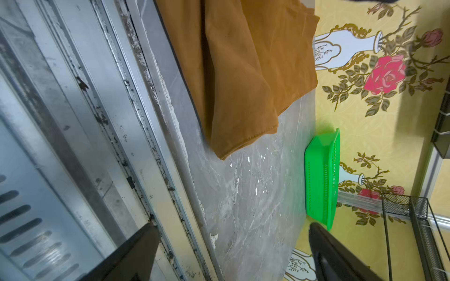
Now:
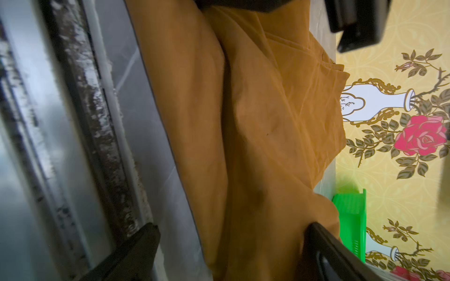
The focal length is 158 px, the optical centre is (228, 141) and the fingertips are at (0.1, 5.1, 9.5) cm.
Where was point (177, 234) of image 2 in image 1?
[185, 114]
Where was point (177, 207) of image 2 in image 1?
[183, 97]
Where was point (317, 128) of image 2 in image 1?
[287, 65]
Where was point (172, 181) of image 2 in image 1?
[178, 80]
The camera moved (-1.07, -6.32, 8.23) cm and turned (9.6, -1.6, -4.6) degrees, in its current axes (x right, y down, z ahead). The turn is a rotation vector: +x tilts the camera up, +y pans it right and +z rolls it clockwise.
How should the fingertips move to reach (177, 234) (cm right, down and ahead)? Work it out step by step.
Same point in image 1: (185, 114)
Lens distortion: small, but non-square pixels can throw off triangulation
Depth ~ 11.0 cm
Right of the camera ~ -3.6 cm
Down from the camera ~ 6.1 cm
From the fingertips = (right, down, depth) - fingertips = (-3.6, 6.1, 11.0) - (0.1, 5.1, 9.5) = (-3.7, 1.0, 1.5) cm
Between the fingers? maybe
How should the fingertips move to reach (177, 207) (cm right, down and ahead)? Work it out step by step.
Same point in image 1: (183, 97)
Lens distortion: small, but non-square pixels can throw off triangulation
Depth ~ 10.9 cm
Right of the camera ~ -3.5 cm
Down from the camera ~ 4.2 cm
From the fingertips = (right, down, depth) - fingertips = (-3.5, 4.2, 10.9) - (0.1, 5.1, 9.5) = (-3.6, -0.9, 1.4) cm
Between the fingers? no
